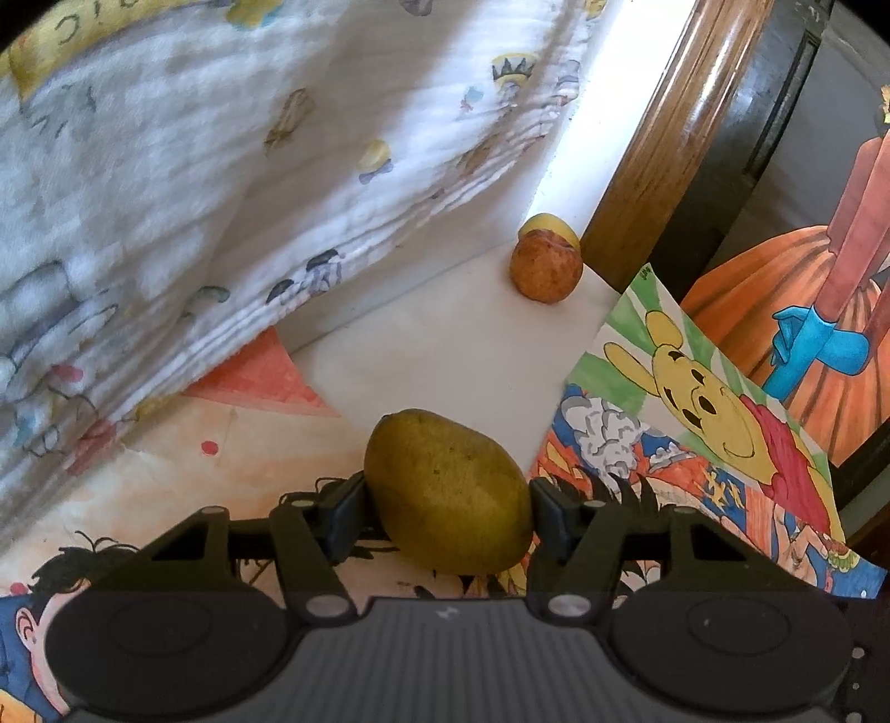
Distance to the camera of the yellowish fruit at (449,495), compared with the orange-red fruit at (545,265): closer.
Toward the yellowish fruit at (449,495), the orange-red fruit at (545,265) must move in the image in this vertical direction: down.
